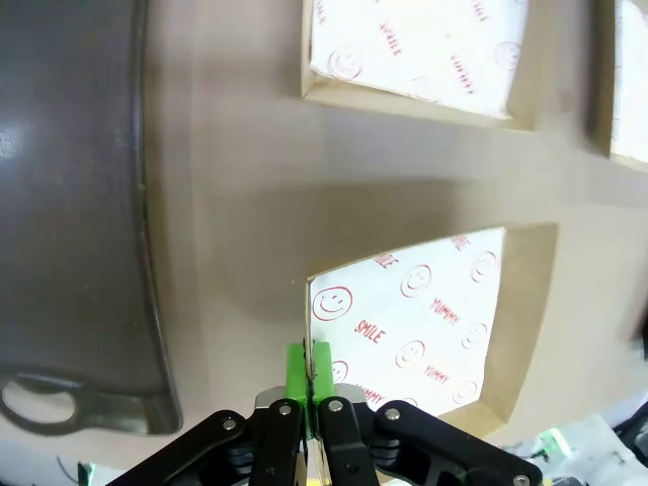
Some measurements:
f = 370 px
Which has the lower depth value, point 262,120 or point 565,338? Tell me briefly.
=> I'd say point 262,120.
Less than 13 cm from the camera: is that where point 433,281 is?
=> no
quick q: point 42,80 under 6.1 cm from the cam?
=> no
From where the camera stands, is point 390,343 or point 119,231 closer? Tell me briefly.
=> Point 390,343.
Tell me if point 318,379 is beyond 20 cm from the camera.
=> no
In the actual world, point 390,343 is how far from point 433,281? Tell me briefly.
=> Around 3.5 cm, point to point.
